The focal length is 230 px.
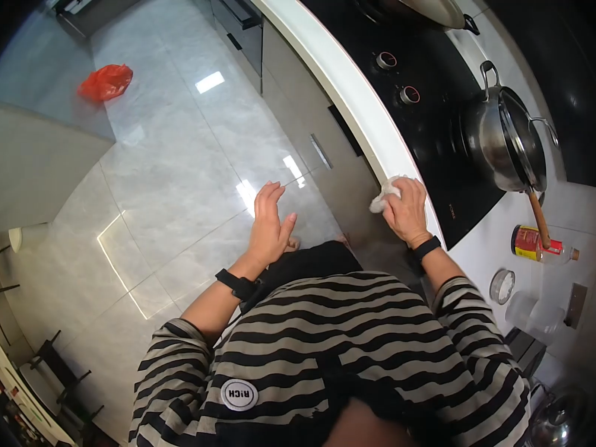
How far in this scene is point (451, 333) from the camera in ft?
0.740

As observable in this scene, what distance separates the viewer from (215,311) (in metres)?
0.321

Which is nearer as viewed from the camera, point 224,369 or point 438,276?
point 224,369

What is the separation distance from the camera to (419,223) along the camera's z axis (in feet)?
1.380

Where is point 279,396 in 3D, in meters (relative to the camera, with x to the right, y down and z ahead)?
(-0.016, 0.148, 0.156)

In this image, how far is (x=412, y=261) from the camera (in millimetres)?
440

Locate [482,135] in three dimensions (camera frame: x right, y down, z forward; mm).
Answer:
(408, -204, 359)

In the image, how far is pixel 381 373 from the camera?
162 mm

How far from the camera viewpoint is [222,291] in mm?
347

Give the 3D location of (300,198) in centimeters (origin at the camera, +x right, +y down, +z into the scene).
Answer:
(1.4, -13.4, 122.0)

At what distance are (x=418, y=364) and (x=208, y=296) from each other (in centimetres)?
31.4

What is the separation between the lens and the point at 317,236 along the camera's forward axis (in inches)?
49.65

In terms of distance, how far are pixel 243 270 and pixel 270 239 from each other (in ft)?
0.227

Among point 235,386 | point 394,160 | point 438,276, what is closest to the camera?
point 235,386

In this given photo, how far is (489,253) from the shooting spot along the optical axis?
1.710 feet

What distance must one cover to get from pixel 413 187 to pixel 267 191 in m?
0.282

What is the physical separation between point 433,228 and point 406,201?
0.424ft

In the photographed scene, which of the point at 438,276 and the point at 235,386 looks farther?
the point at 438,276

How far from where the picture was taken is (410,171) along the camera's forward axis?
0.453 m

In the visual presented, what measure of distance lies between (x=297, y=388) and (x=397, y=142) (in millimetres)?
474

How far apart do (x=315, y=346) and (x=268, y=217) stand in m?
0.231

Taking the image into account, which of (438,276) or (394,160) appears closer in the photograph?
(438,276)

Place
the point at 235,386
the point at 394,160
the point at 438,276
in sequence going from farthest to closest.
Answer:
1. the point at 394,160
2. the point at 438,276
3. the point at 235,386
